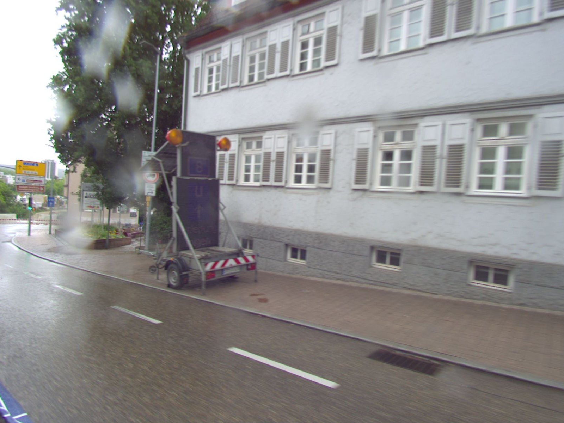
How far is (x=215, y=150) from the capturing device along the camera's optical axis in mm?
8644

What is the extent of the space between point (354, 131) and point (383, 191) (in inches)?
60.4

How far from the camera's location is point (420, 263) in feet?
23.9

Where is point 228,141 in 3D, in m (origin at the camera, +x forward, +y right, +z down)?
(8.82, -1.36, -1.71)

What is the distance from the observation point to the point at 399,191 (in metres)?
7.62

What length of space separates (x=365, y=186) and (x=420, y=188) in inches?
47.5

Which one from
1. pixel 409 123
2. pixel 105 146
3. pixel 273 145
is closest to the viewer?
pixel 409 123

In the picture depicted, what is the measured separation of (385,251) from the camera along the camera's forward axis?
26.5ft

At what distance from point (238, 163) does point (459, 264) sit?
21.4 ft

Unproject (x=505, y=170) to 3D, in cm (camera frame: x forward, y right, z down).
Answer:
(654, 406, -72)

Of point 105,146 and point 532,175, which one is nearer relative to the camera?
point 532,175

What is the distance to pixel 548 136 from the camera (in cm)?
604

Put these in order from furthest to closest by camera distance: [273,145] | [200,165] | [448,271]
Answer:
[273,145] > [200,165] > [448,271]

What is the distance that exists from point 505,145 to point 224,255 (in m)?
5.97

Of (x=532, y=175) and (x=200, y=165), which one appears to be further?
(x=200, y=165)

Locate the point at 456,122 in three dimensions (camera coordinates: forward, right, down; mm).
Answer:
(6917, 3367, -1676)

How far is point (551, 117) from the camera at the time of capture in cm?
601

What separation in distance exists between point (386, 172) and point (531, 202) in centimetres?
271

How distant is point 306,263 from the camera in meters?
9.24

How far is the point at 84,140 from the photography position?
15.5 m

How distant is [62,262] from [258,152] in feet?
26.6

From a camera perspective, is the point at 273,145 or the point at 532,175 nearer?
the point at 532,175

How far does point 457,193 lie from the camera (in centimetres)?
691
